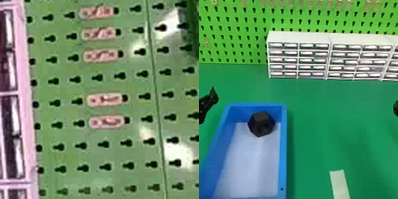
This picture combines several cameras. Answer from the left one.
The distance from the camera to the spot at pixel (161, 138) comes out to 770 mm.
The range offset of the spot at pixel (69, 43) beyond the spot at pixel (18, 183) is 154 mm.
The spot at pixel (192, 172) sits 775 mm from the camera.
Of the spot at pixel (5, 50) and the spot at pixel (94, 62), nearest the camera position is the spot at pixel (5, 50).
The scene depth at the spot at pixel (0, 11) is 586 mm.
